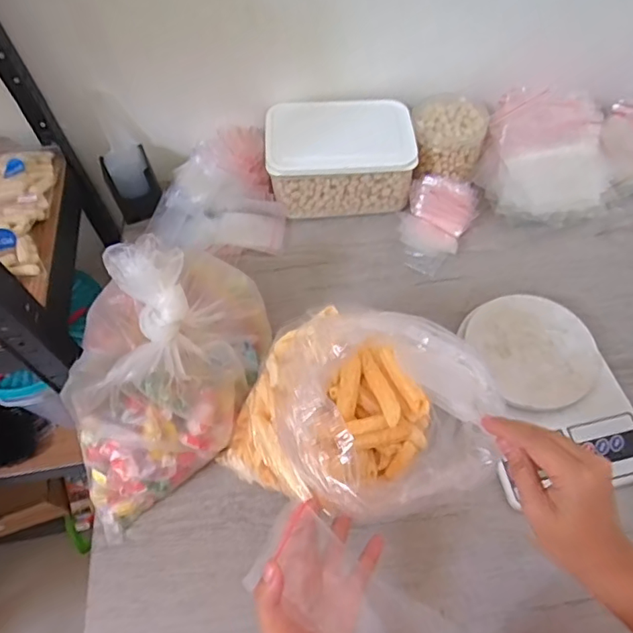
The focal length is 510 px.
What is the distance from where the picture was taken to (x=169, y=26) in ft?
1.981

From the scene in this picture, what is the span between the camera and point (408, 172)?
65.0 cm

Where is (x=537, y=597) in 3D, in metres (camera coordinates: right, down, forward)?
(0.193, 0.245, 0.447)

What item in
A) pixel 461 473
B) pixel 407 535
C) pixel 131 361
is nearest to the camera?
pixel 461 473

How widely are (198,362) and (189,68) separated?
39.4 cm

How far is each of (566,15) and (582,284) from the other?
496 mm

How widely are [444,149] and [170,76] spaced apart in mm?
360

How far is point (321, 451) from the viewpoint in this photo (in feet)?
1.194

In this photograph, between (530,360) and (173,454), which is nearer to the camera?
(173,454)

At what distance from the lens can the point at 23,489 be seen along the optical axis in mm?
1113

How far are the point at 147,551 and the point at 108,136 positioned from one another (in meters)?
0.513

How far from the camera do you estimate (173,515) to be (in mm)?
509

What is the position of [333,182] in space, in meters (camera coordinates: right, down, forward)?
(0.022, -0.170, 0.653)

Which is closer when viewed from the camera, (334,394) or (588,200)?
(334,394)

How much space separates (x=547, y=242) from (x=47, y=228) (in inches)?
23.89

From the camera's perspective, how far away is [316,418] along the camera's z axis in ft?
1.206

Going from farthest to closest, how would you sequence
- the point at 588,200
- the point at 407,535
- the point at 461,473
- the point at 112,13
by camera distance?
1. the point at 588,200
2. the point at 112,13
3. the point at 407,535
4. the point at 461,473

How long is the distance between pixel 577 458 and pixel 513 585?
0.184 meters

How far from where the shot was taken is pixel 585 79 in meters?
0.847

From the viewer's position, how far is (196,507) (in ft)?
1.678

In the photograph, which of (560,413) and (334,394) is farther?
(560,413)

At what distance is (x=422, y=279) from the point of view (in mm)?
641

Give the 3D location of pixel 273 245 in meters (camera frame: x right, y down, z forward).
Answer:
(-0.056, -0.093, 0.671)
